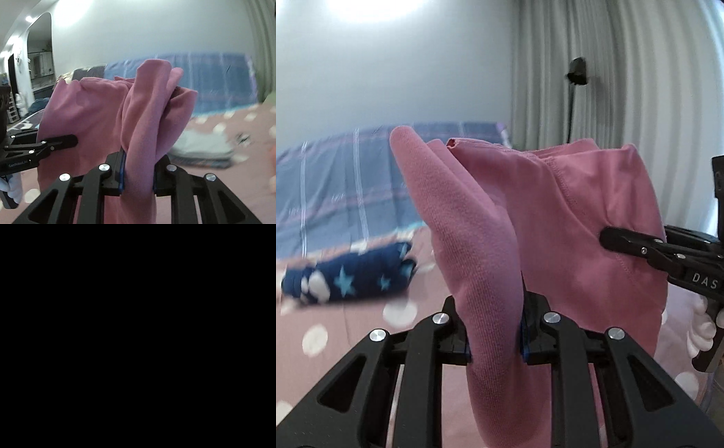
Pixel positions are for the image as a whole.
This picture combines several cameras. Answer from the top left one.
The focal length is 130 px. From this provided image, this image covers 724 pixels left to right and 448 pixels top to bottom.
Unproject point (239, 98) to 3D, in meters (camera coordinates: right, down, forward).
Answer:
(0.817, -0.105, 0.824)

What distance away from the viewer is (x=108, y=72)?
1.301m

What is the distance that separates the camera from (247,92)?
799 millimetres

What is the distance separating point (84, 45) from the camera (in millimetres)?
1423

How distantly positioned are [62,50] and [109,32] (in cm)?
84.6

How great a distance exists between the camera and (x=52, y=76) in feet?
11.050

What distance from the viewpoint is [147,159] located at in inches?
3.27

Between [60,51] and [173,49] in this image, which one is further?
[60,51]

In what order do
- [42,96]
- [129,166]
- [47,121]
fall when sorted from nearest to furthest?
1. [129,166]
2. [47,121]
3. [42,96]

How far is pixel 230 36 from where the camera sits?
0.901 metres

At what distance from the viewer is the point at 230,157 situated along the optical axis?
311 mm

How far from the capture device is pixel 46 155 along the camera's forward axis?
0.126 m

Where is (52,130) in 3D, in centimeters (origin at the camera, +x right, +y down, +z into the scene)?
(-11.5, 2.5, 14.8)

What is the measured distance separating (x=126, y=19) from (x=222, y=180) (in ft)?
5.127

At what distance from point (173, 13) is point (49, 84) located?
355.5 centimetres

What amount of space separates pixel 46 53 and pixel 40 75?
694mm

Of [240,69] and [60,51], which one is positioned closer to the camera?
[240,69]
